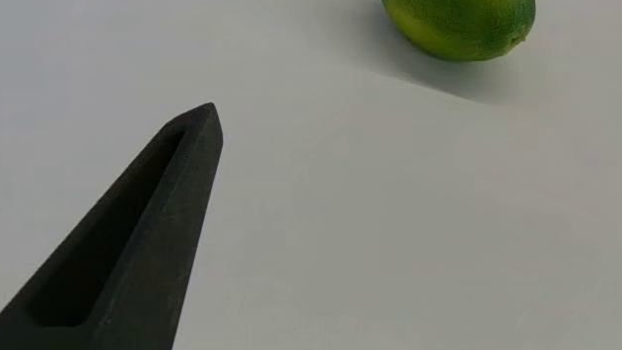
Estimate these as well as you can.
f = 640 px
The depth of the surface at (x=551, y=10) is 37.4 centimetres.
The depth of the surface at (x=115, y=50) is 27.9 centimetres.
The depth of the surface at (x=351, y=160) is 25.2 centimetres.
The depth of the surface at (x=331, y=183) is 24.1 centimetres.
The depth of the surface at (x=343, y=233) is 22.5 centimetres.
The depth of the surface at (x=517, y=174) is 26.0 centimetres.
